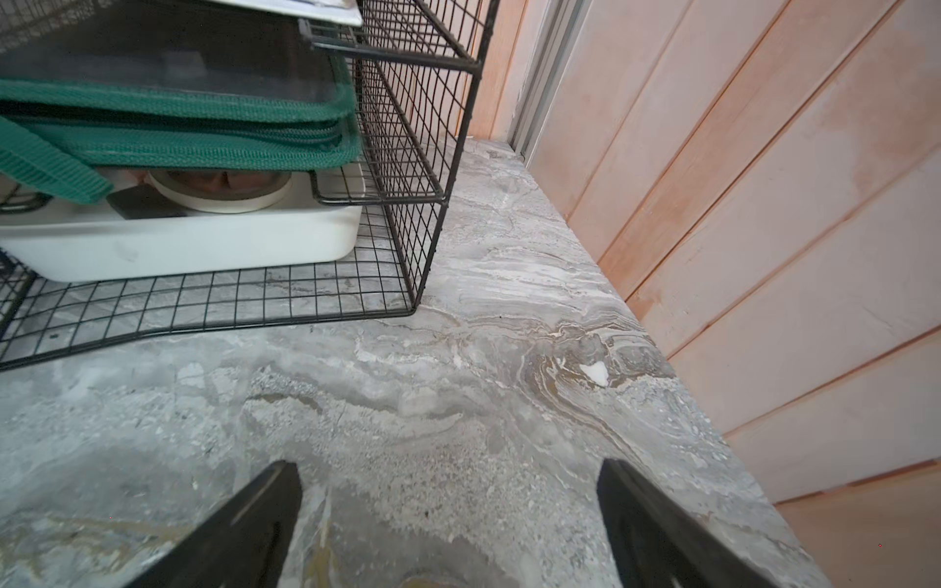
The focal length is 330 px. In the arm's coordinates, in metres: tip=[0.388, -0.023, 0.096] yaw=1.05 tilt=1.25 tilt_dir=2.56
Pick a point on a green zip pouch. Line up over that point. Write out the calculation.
Green zip pouch: at (178, 128)
Going straight down, the gripper lands at: (420, 541)
Error right in the picture ≈ -0.123 m
Error up in the picture ≈ 0.108 m
Picture right, in the arm's axes = (cos(yaw), sin(yaw)) = (cos(1.05), sin(1.05)) = (0.498, 0.867)
Picture up, in the arm's axes = (-sin(yaw), cos(yaw)) = (-0.867, 0.498)
Move = error right × picture right + error up × picture up = -0.123 × (0.498, 0.867) + 0.108 × (-0.867, 0.498) = (-0.155, -0.053) m
New position = tip + move = (0.388, -0.023) + (-0.155, -0.053) = (0.233, -0.076) m
Distance to move = √((-0.155)² + (-0.053)²) = 0.164 m
Lined up already (within 0.02 m)? 0.164 ≥ 0.02, so no
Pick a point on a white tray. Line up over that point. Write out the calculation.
White tray: at (178, 244)
Going straight down, the gripper lands at: (420, 541)
Error right in the picture ≈ -0.149 m
Error up in the picture ≈ 0.112 m
Picture right, in the arm's axes = (cos(yaw), sin(yaw)) = (cos(1.05), sin(1.05)) = (0.498, 0.867)
Picture up, in the arm's axes = (-sin(yaw), cos(yaw)) = (-0.867, 0.498)
Move = error right × picture right + error up × picture up = -0.149 × (0.498, 0.867) + 0.112 × (-0.867, 0.498) = (-0.171, -0.073) m
New position = tip + move = (0.388, -0.023) + (-0.171, -0.073) = (0.217, -0.096) m
Distance to move = √((-0.171)² + (-0.073)²) = 0.186 m
Lined up already (within 0.02 m)? 0.186 ≥ 0.02, so no
